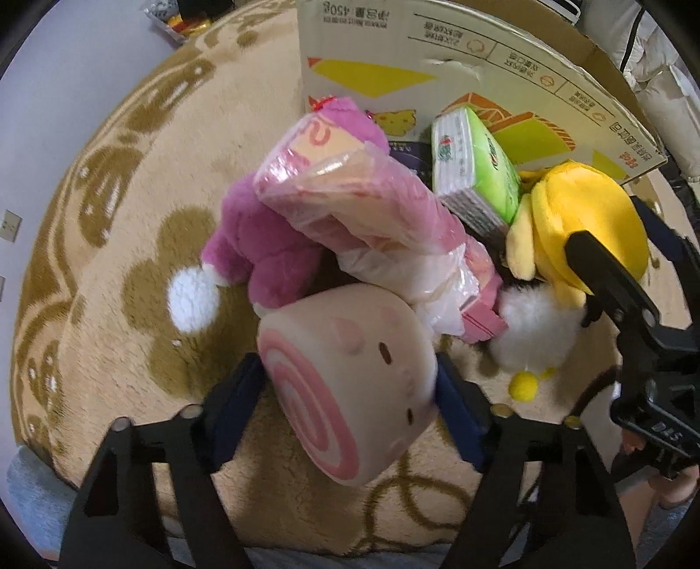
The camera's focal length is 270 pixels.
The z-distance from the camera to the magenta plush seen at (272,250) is 11.0 cm.
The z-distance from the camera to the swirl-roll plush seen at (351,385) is 7.7 cm.
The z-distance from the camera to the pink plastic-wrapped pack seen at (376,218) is 9.2 cm.
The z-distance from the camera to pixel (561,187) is 9.7 cm.
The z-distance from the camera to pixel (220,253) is 11.7 cm.
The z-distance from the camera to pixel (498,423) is 6.4 cm.
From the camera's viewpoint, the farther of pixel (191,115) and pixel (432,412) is pixel (191,115).
